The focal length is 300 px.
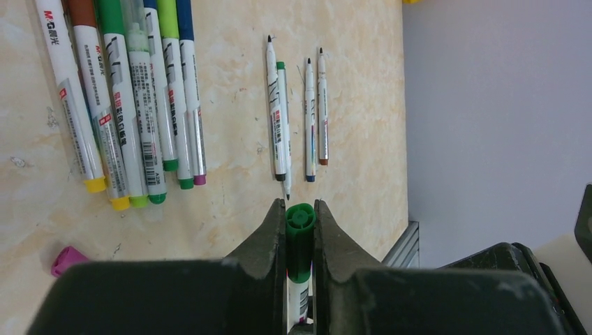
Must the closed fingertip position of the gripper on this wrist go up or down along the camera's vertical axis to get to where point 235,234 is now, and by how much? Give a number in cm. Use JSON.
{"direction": "down", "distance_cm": 3.8}

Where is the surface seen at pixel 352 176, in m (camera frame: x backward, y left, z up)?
(-0.440, -0.075, -0.013)

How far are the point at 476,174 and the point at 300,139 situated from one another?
49.8cm

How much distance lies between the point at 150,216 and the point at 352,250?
159 mm

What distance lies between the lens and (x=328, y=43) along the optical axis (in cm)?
36.9

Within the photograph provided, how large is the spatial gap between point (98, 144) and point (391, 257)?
566 mm

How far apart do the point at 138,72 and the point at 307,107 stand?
0.185m

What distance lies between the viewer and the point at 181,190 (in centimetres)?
21.4

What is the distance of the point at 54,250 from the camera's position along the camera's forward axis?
155 mm

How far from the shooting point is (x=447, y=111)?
647 mm

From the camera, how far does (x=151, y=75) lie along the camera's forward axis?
0.182 metres

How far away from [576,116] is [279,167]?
57.1cm

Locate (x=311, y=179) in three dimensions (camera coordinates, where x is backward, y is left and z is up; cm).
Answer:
(-33.8, -1.1, -1.3)

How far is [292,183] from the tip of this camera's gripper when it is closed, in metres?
0.174

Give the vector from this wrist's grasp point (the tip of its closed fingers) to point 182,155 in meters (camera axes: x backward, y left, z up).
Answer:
(-0.055, 0.080, 0.027)

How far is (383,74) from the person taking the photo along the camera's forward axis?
0.522 meters

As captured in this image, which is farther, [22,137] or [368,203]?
[368,203]

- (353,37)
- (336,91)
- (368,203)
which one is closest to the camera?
(336,91)

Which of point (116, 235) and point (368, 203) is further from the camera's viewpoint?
point (368, 203)

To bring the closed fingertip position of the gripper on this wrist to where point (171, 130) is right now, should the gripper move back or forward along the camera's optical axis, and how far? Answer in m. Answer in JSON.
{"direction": "forward", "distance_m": 0.046}

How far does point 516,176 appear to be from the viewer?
1.987 feet

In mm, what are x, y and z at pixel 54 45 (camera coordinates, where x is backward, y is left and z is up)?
(-144, 119, 59)

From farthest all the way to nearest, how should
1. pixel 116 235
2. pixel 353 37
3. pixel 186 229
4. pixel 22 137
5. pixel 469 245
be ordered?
pixel 469 245 > pixel 353 37 > pixel 186 229 > pixel 116 235 > pixel 22 137

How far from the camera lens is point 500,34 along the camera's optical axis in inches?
22.19

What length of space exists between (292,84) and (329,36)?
0.336 ft

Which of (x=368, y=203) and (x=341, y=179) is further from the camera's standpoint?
(x=368, y=203)

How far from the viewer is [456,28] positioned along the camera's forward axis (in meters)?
0.600
